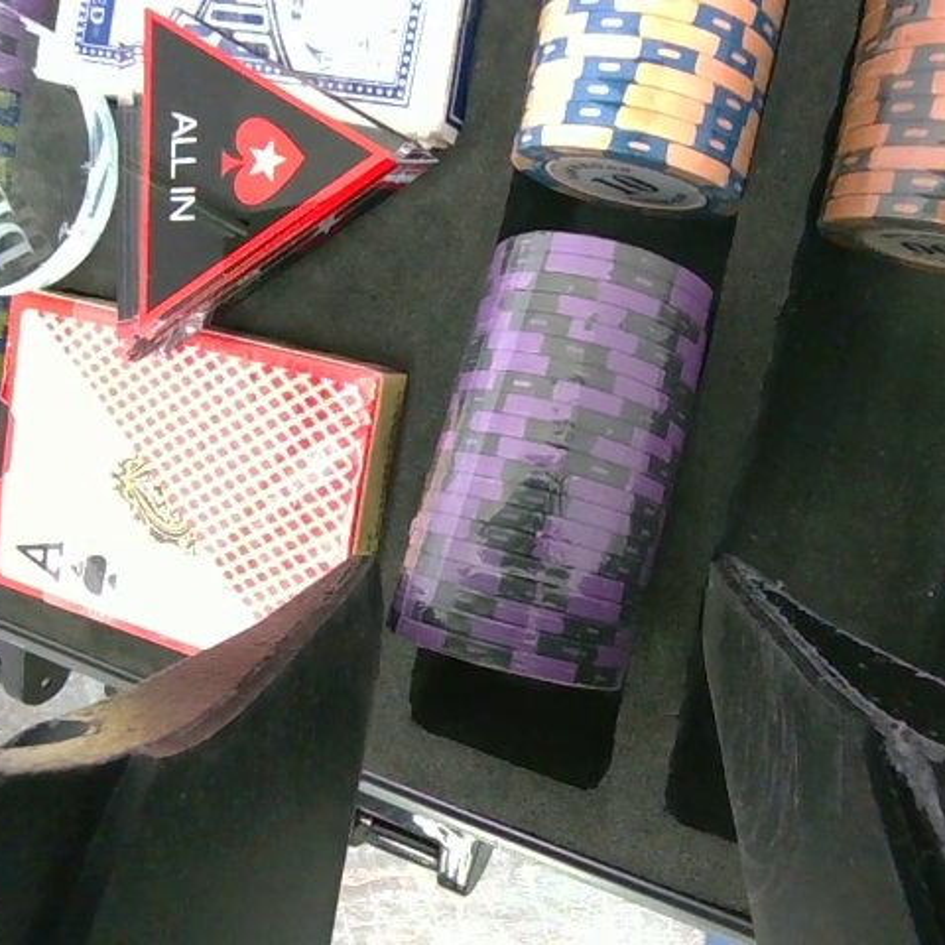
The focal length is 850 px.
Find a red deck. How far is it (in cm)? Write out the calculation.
Location: (191, 473)
Endpoints: (143, 638), (211, 333)
Span in the image = sqrt((211 - 143)**2 + (638 - 333)**2) = 312 px
True span ~ 6.5 cm
Depth = focal length * true span / span in the image = 850 * 6.5 / 312 = 17.7 cm
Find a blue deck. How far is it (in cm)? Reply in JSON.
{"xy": [290, 40], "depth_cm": 15.4}
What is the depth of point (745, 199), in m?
0.14
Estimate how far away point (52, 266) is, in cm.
16.9
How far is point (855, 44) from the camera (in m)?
0.13
